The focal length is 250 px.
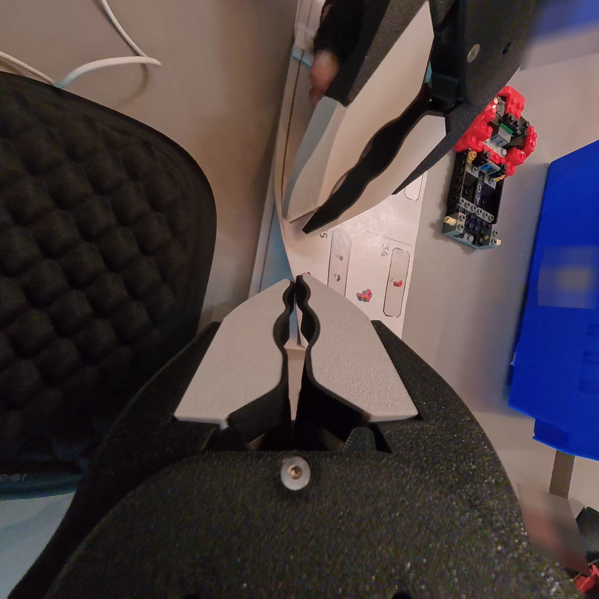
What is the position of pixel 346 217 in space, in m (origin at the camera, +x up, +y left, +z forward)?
(0.047, -0.027, 0.144)

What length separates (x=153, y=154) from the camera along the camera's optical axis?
0.403ft

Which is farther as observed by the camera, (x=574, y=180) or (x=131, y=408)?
(x=574, y=180)

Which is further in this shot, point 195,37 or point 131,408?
point 195,37

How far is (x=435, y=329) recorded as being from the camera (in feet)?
0.73

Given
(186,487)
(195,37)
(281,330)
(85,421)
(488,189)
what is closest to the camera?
(186,487)

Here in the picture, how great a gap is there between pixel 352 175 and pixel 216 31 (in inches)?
4.60

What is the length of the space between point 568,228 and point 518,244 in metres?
0.04

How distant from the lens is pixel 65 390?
0.11m

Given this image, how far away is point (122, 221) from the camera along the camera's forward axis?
4.69 inches

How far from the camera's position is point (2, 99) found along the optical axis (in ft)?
0.34

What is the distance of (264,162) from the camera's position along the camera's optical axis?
0.16 m

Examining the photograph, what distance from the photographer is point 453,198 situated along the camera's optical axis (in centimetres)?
21.3

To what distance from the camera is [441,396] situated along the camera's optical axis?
6.8cm

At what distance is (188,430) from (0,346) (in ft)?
0.35

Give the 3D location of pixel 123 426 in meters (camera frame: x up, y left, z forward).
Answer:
(-0.031, 0.043, 0.062)

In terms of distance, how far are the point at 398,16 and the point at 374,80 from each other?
17 millimetres
